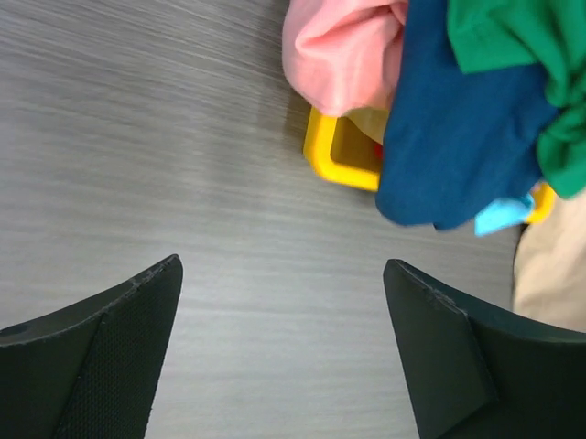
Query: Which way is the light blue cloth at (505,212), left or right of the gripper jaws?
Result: Right.
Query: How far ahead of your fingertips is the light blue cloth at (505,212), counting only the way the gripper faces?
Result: About 120mm.
